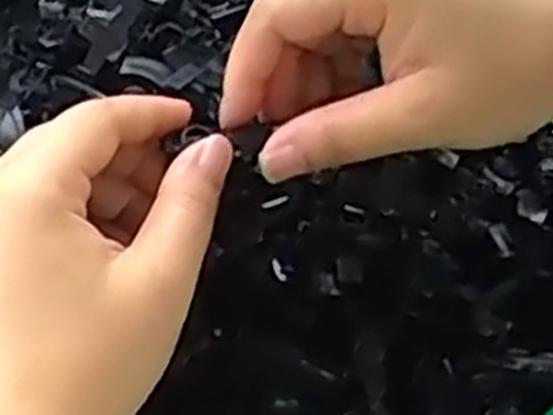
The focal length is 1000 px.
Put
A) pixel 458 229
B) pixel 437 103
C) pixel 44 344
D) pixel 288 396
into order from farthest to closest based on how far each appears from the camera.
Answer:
pixel 458 229 > pixel 288 396 > pixel 437 103 > pixel 44 344

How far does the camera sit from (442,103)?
31.3 cm

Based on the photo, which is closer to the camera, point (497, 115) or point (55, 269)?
point (55, 269)

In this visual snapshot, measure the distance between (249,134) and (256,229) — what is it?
49 mm

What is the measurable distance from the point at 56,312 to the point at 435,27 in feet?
0.464

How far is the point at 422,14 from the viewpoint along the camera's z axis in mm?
307

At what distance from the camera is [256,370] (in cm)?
36.7

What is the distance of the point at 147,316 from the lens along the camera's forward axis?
11.05 inches

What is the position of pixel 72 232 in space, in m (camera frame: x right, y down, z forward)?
(-0.056, 0.007, 0.277)

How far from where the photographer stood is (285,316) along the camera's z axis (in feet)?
1.231

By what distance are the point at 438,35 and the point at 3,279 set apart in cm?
14.8

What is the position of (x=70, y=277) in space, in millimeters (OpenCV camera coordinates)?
(-56, 19, 272)

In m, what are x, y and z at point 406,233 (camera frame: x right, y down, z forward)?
(0.049, 0.010, 0.385)

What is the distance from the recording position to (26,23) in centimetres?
43.5

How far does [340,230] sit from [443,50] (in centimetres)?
10.0

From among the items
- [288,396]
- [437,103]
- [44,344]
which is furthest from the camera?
[288,396]

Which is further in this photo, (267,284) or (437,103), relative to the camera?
(267,284)

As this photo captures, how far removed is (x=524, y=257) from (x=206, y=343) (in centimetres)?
12.8

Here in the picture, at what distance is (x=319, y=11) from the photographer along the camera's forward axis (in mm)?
310

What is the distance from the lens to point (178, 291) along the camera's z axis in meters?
0.288

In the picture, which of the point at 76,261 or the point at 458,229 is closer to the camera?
the point at 76,261

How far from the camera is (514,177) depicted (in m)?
0.414

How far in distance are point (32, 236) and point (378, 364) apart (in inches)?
5.91
